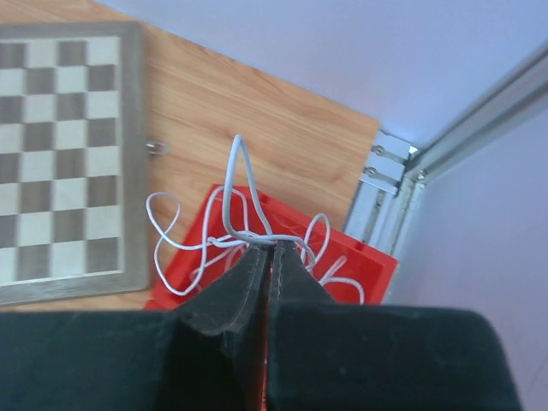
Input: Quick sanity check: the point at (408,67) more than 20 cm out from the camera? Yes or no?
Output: yes
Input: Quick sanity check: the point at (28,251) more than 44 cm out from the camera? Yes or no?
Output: no
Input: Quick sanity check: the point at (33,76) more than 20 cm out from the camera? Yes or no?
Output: yes
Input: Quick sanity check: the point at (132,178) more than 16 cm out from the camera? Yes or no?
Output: yes
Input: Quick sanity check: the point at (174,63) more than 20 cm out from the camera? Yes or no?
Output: yes
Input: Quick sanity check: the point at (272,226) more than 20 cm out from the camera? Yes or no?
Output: yes
